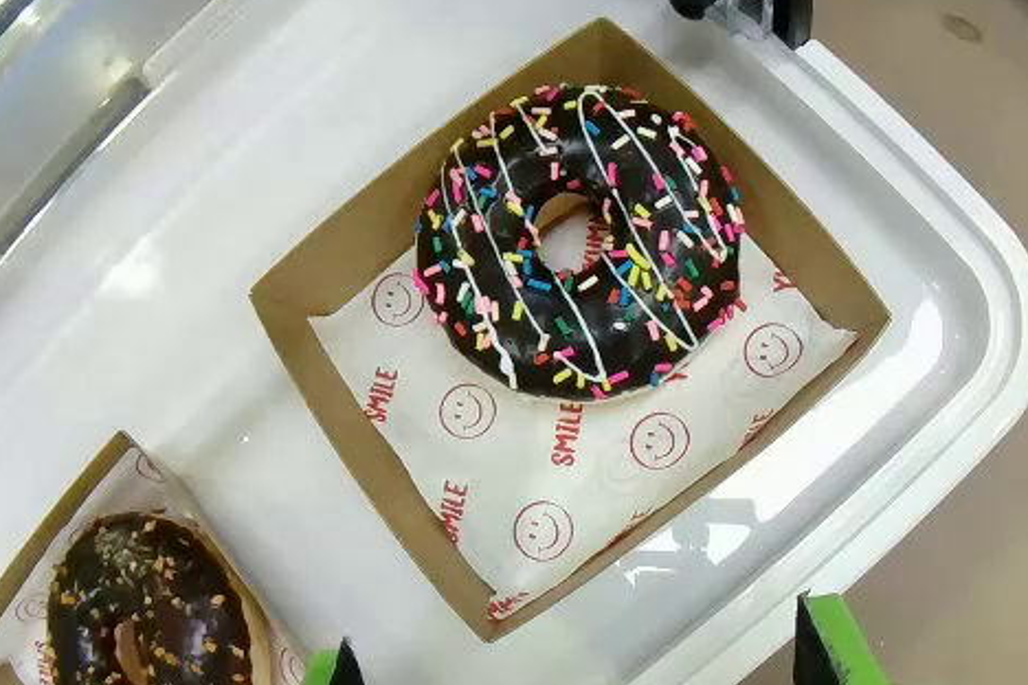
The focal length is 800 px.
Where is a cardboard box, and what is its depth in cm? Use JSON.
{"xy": [354, 246], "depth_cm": 23.9}
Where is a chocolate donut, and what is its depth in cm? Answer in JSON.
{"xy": [602, 330], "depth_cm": 21.0}
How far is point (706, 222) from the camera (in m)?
0.209
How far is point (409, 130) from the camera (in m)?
0.265
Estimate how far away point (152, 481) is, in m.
0.246
